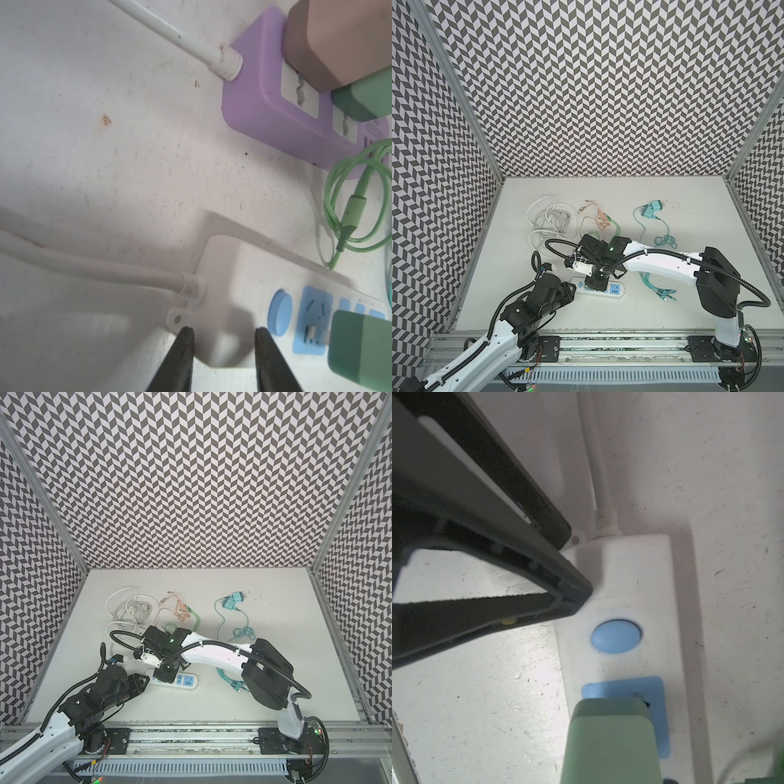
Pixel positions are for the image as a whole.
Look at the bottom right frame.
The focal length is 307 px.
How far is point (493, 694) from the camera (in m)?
0.162
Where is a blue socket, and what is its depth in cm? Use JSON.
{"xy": [655, 692], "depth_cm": 12.1}
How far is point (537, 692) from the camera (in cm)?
15.9
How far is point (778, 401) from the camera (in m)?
0.129
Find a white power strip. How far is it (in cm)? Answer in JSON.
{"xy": [632, 570], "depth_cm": 11.6}
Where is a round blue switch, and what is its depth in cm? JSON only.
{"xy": [616, 637], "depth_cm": 11.9}
